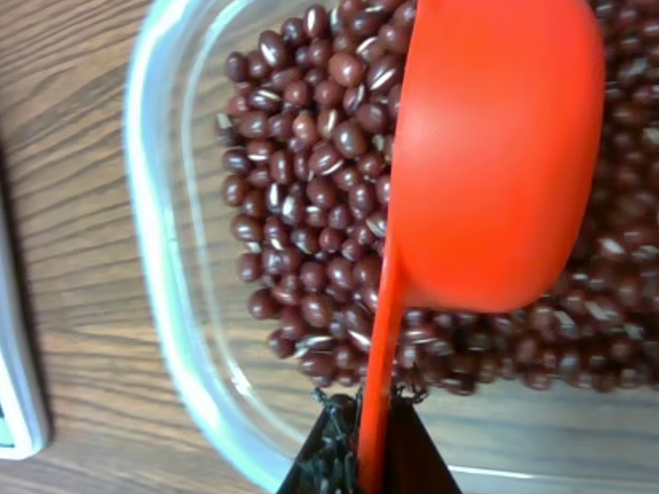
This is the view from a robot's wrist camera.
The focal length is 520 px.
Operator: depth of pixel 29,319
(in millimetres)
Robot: 282
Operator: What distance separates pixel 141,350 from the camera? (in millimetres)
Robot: 240
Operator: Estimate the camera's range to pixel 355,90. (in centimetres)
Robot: 12.5
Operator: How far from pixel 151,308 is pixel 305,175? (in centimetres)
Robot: 12.7
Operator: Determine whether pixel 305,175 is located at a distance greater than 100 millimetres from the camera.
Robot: Yes
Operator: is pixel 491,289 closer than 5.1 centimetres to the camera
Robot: No
